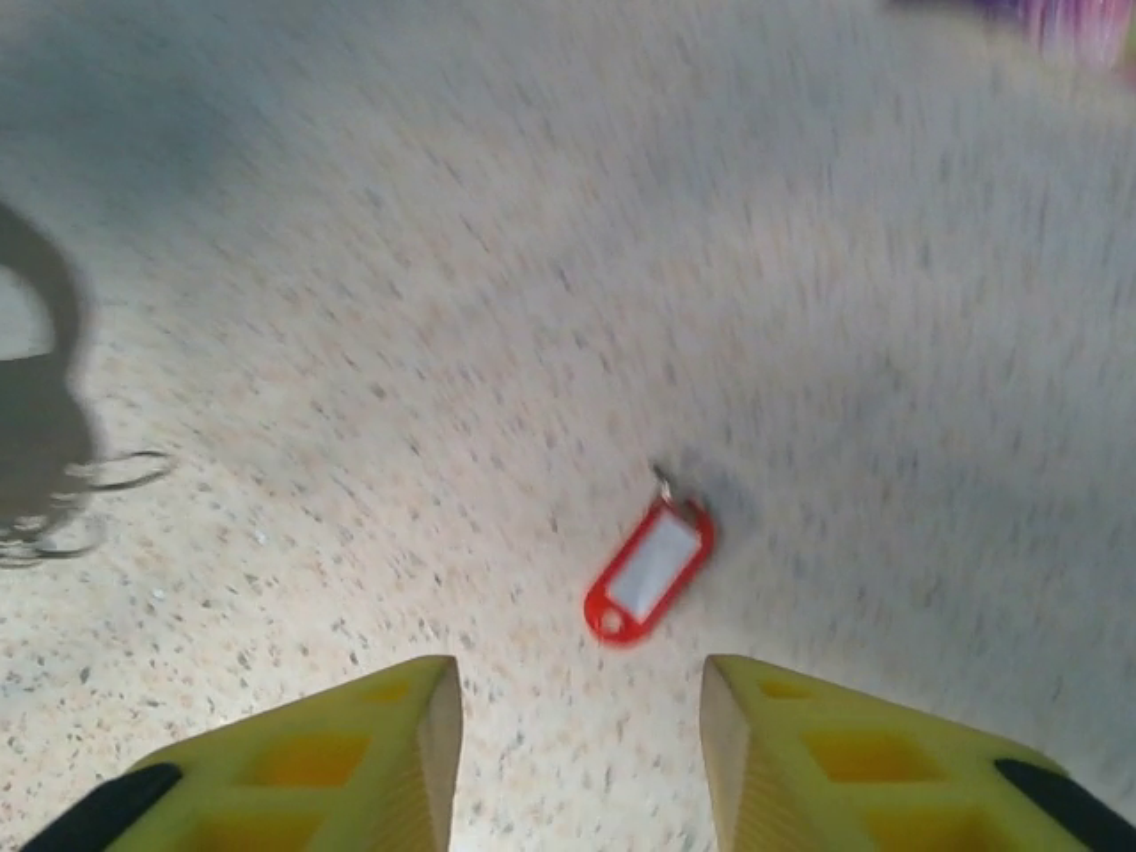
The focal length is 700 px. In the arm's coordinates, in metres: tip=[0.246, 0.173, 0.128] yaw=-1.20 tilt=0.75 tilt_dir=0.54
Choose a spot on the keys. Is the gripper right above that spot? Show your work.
Keys: at (650, 568)
Going straight down, the gripper lands at: (643, 659)
Error right in the image ~ 0.003 m
Error up in the image ~ 0.027 m
Image right, in the arm's axes = (cos(yaw), sin(yaw)) = (cos(-1.20), sin(-1.20)) = (0.362, -0.932)
Image up, in the arm's axes = (-sin(yaw), cos(yaw)) = (0.932, 0.362)
Move = error right * image right + error up * image up = 0.003 * (0.362, -0.932) + 0.027 * (0.932, 0.362) = (0.026, 0.007) m
Target = tip + move = (0.246, 0.173) + (0.026, 0.007) = (0.272, 0.180) m
Distance to move = sqrt(0.026**2 + 0.007**2) = 0.027 m
Lined up (within 0.02 m)? 0.027 >= 0.02, so no
